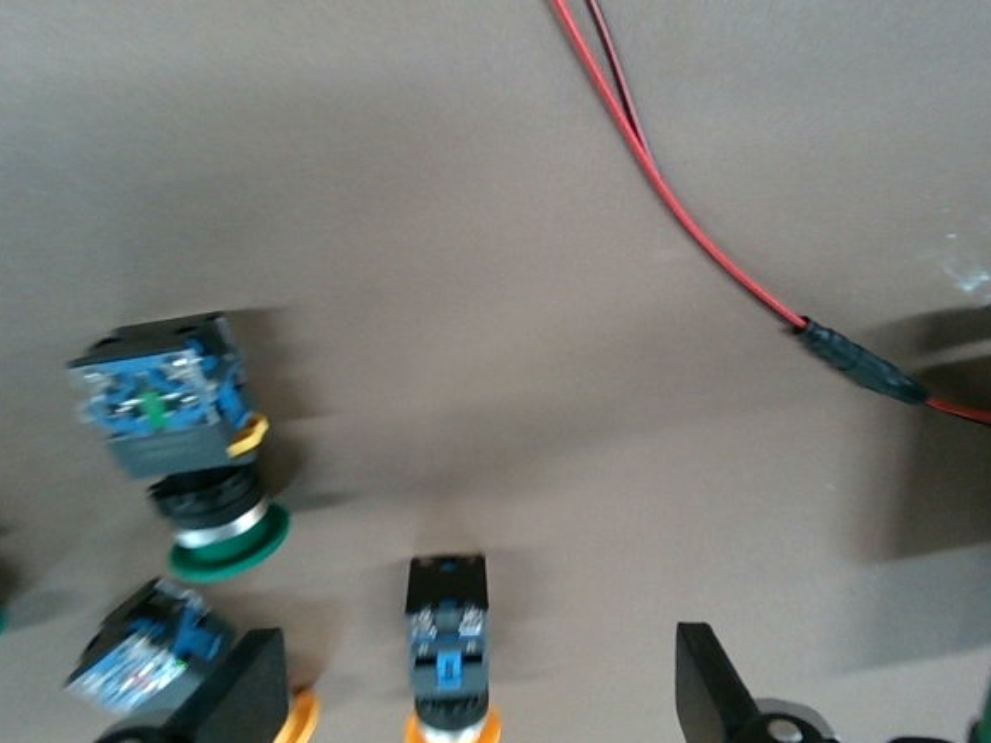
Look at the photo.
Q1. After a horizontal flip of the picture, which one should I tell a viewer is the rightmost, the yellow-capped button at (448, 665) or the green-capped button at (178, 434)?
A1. The green-capped button.

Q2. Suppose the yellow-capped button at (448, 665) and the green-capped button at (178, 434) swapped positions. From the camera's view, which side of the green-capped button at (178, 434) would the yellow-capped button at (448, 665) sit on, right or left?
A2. Left.

